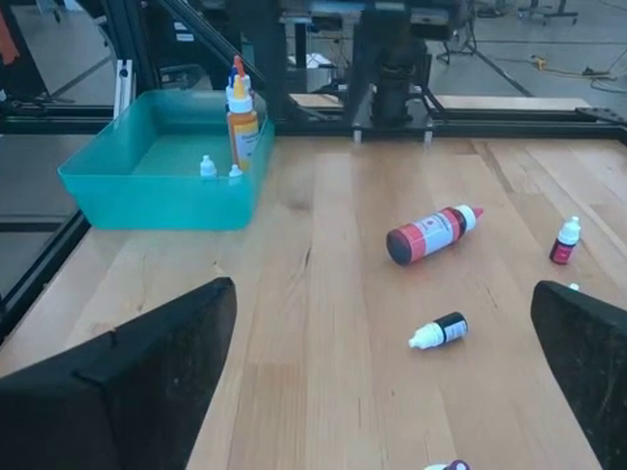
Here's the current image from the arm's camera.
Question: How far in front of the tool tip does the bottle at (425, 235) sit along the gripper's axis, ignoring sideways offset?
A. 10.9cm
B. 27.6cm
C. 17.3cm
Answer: B

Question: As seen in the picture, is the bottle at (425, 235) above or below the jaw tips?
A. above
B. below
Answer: A

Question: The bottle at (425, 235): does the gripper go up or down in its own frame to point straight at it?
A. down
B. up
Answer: A

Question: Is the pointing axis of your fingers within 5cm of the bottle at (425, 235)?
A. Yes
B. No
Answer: B

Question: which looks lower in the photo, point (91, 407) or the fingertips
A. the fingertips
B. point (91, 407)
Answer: B

